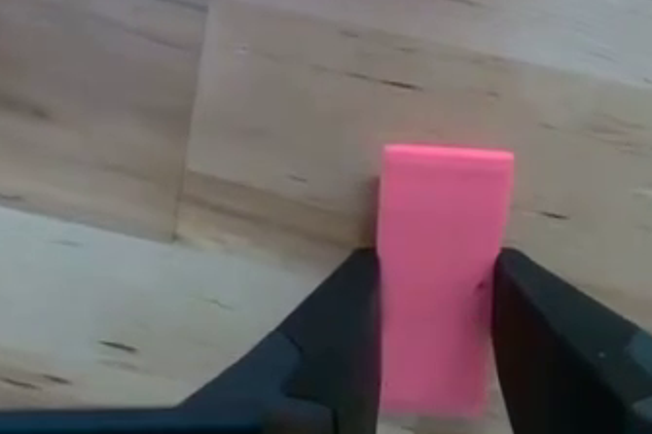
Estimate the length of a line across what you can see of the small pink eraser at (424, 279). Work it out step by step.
Real span ≈ 1.6 cm
Endpoints: (383, 276), (491, 284)
Span in pixels = √((491 - 383)² + (284 - 276)²) = 108 px
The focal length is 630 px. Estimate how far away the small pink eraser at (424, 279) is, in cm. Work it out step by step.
Depth = focal length · real span / span in pixels = 630 · 1.6 / 108 = 9.3 cm
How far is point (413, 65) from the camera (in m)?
0.091
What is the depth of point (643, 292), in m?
0.099
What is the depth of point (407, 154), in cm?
9.0
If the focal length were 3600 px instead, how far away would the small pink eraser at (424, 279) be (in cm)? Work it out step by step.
Depth = focal length · real span / span in pixels = 3600 · 1.6 / 108 = 53.3 cm
